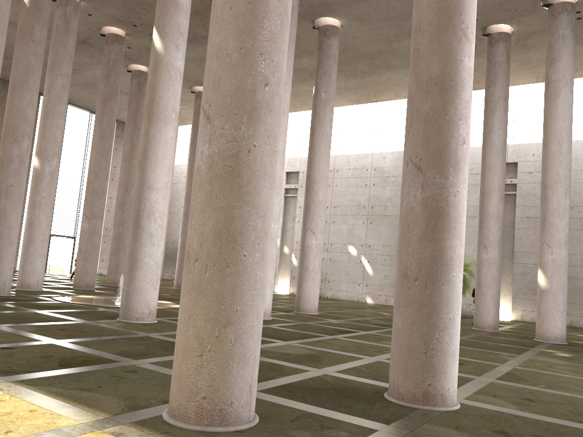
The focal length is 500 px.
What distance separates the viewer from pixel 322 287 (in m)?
28.4

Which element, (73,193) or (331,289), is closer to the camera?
(331,289)

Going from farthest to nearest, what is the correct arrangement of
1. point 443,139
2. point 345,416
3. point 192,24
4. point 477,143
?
point 477,143 > point 192,24 > point 443,139 > point 345,416

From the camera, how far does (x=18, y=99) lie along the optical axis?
1469 cm

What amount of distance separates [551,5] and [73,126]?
88.9 feet

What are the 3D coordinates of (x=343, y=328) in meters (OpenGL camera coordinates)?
(1.37, -2.93, -13.42)

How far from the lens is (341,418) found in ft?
16.5

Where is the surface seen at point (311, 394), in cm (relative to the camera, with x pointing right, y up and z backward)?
(23, -206, -591)

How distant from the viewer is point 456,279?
5.92 metres

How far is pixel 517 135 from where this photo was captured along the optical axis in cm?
2384

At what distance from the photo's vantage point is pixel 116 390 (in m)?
5.35

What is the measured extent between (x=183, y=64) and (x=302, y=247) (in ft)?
25.8

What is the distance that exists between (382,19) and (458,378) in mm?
13937

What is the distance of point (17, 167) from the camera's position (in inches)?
575

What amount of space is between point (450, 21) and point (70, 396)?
19.6ft

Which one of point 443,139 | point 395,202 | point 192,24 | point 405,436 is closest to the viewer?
point 405,436

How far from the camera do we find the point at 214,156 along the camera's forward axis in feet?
15.1

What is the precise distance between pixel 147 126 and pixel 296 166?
19.4 meters

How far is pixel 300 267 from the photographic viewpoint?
17446 mm

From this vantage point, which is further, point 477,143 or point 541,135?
point 477,143

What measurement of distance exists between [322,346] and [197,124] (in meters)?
18.8

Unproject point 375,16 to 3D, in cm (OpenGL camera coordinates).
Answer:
(294, 709, -1769)

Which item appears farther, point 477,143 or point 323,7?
point 477,143
